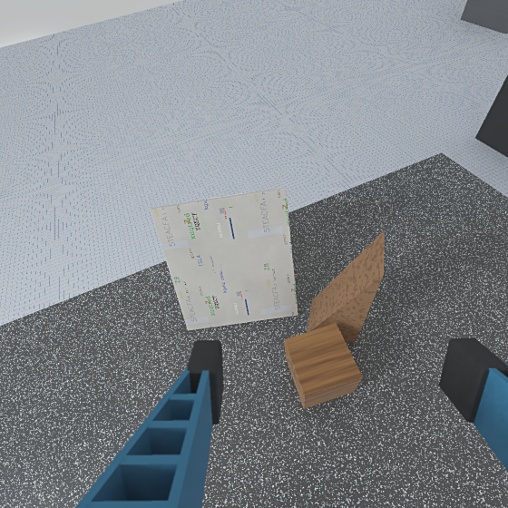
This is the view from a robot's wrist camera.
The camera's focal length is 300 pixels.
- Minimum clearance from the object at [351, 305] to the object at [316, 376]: 5 millimeters
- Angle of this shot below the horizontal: 52 deg
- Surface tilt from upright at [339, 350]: 90 deg
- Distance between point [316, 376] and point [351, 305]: 70 millimeters
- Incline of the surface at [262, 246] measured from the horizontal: 64 deg
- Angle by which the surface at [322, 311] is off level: 69 deg
